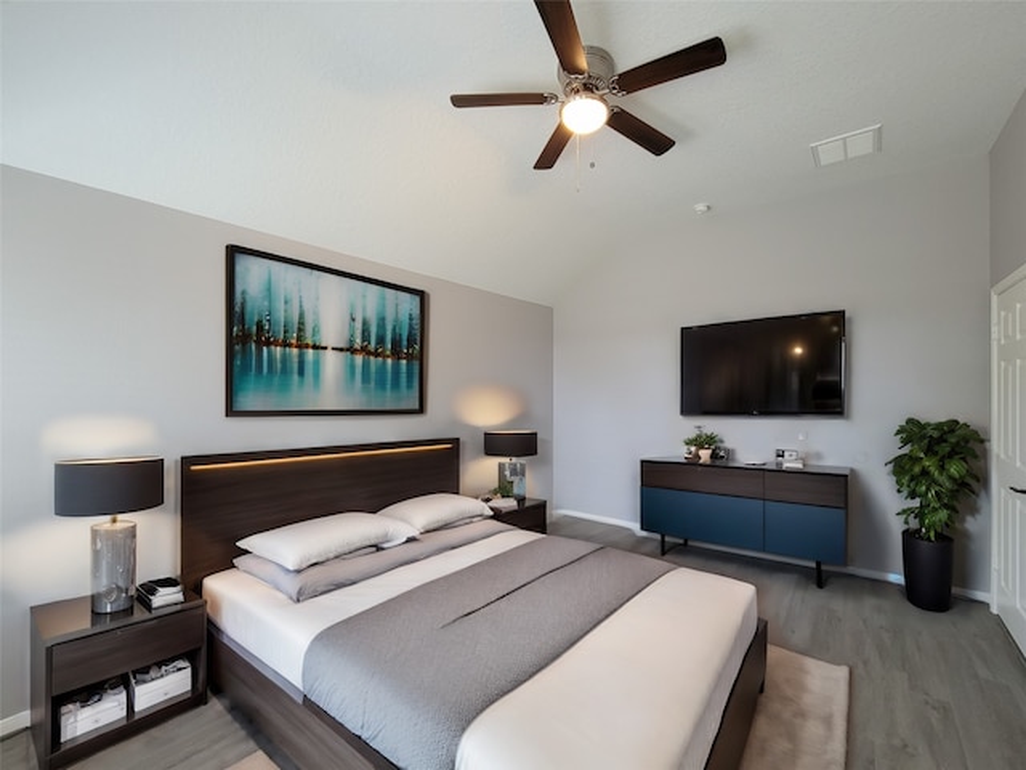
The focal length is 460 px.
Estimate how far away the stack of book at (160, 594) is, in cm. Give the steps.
Endpoints: (136, 599), (183, 587)
Physical span ≈ 22.4 cm
Apparent span = √((183 − 136)² + (599 − 587)²) = 49 px
Depth = focal length × physical span / apparent span = 460 × 22.4 / 49 = 210.3 cm
